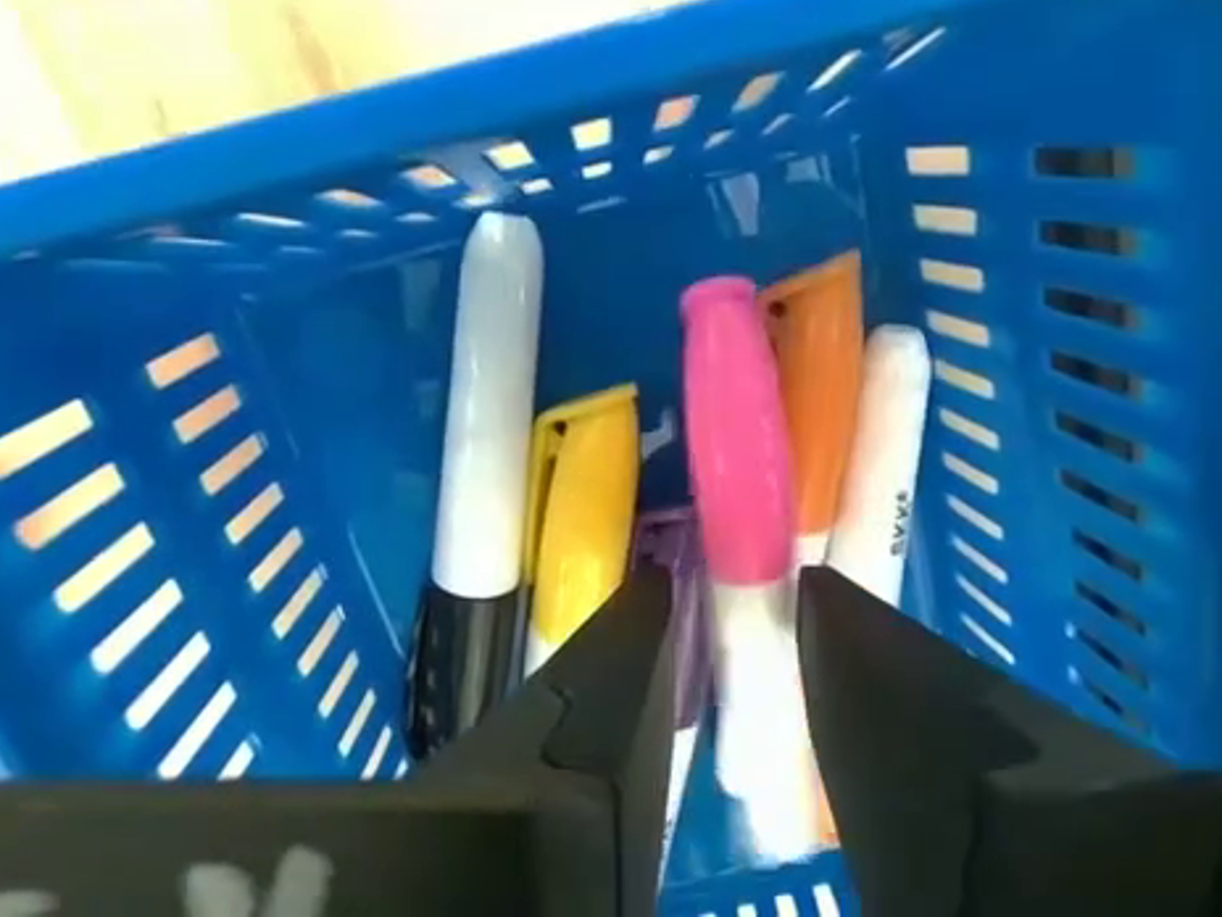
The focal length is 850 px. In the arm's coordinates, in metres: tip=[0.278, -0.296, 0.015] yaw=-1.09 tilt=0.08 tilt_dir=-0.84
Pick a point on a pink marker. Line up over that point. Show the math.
Pink marker: at (728, 538)
Going straight down, the gripper lands at: (734, 591)
Offset right in the picture ≈ -0.001 m
Offset up in the picture ≈ 0.007 m
Picture right, in the arm's axes = (cos(yaw), sin(yaw)) = (cos(-1.09), sin(-1.09)) = (0.462, -0.887)
Picture up, in the arm's axes = (-sin(yaw), cos(yaw)) = (0.887, 0.462)
Move = offset right × picture right + offset up × picture up = -0.001 × (0.462, -0.887) + 0.007 × (0.887, 0.462) = (0.006, 0.004) m
New position = tip + move = (0.278, -0.296) + (0.006, 0.004) = (0.284, -0.292) m
Length of the move = √(0.006² + 0.004²) = 0.007 m
Already lined up (within 0.02 m)? 0.007 < 0.02, so yes
